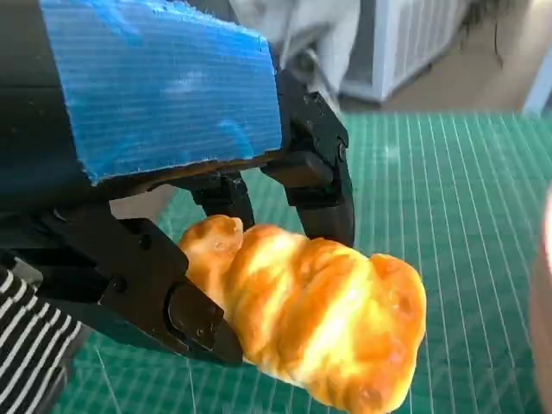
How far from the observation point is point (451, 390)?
15.8cm

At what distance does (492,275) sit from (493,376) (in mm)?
60

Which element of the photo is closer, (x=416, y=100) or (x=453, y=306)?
(x=453, y=306)

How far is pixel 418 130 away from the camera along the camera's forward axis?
306 mm

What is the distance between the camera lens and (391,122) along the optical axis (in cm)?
32.0

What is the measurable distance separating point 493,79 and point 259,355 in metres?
1.57

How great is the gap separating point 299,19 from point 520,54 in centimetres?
113.4

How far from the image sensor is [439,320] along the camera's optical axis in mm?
182

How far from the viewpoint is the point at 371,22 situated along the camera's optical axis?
1.04 m

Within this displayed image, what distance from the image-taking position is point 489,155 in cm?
27.0

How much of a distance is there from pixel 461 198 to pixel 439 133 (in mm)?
84

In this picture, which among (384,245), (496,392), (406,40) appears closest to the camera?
(496,392)

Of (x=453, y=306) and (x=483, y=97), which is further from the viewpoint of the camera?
(x=483, y=97)

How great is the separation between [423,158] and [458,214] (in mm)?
65

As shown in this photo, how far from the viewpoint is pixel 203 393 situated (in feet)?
0.56

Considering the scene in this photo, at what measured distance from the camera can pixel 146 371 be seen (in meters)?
0.18

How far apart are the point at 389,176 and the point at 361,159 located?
3.0cm

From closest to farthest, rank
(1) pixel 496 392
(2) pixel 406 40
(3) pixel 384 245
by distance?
(1) pixel 496 392 → (3) pixel 384 245 → (2) pixel 406 40

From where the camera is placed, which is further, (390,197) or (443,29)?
(443,29)

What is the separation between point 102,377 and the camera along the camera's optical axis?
0.18 m

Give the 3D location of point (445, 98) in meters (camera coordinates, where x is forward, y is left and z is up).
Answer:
(1.254, -0.637, 0.413)

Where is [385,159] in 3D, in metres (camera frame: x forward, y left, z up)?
(0.284, -0.093, 0.041)

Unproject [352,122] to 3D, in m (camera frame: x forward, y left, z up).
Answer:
(0.330, -0.076, 0.085)
